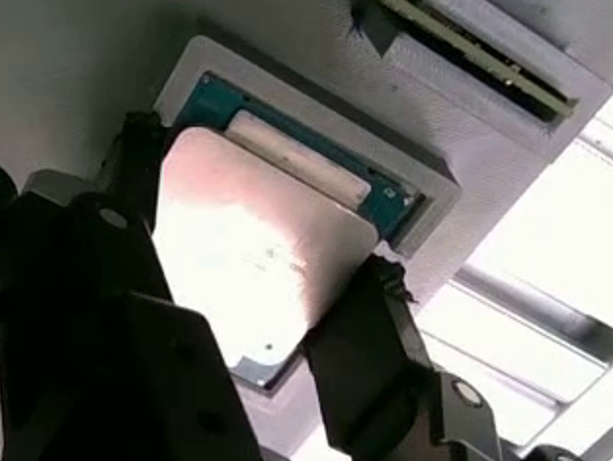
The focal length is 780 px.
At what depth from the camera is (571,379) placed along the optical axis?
199 mm

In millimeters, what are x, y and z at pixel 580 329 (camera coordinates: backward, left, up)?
(-194, -65, -24)

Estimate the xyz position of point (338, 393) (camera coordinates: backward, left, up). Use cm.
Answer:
(-14.5, -0.6, -3.0)

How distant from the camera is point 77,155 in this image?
0.498ft

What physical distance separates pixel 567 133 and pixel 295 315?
0.196ft

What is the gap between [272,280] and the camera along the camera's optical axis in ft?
0.491

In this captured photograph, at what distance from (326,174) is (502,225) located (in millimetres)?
51

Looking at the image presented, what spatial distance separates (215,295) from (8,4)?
0.066 m

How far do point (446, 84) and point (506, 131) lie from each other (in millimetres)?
13

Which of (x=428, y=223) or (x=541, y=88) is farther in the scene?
(x=428, y=223)

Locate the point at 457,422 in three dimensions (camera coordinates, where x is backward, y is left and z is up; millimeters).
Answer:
(-111, -21, -27)

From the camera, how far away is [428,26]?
0.123 metres

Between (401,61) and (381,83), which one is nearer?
(401,61)

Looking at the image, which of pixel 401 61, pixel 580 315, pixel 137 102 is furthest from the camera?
pixel 580 315

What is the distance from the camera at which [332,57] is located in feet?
0.484

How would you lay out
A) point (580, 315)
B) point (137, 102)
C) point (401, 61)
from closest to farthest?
point (401, 61) < point (137, 102) < point (580, 315)

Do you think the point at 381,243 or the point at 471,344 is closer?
the point at 381,243

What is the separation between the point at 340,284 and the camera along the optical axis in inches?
6.02

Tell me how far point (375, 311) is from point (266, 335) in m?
0.024

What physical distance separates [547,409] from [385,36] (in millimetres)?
118

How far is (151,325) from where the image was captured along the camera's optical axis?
0.284 ft

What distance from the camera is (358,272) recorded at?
153 millimetres

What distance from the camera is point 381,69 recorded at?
14.9cm
